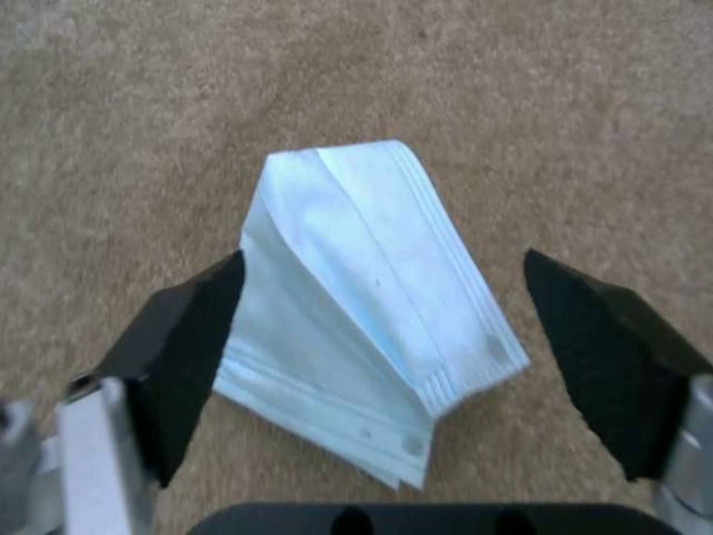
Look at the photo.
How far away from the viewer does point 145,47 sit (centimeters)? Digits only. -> 17.9
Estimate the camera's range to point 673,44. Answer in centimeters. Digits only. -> 19.6
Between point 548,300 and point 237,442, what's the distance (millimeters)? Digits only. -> 115
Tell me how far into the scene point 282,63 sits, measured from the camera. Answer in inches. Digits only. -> 7.1
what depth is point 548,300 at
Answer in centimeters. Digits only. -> 11.1
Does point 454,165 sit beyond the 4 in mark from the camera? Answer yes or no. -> yes
